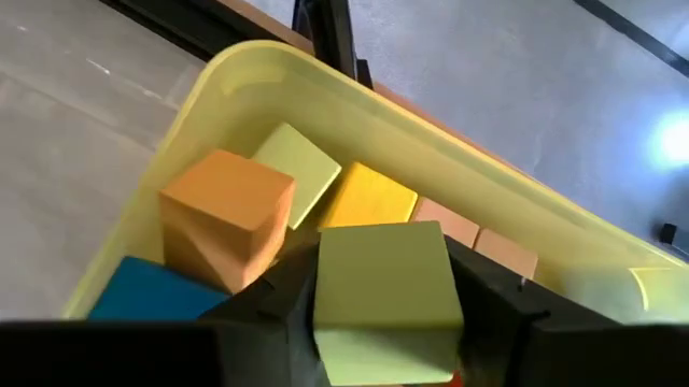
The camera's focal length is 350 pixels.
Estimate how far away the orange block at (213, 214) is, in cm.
10.2
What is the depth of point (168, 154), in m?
0.09
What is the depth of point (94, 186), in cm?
14.6
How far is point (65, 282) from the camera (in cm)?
13.9
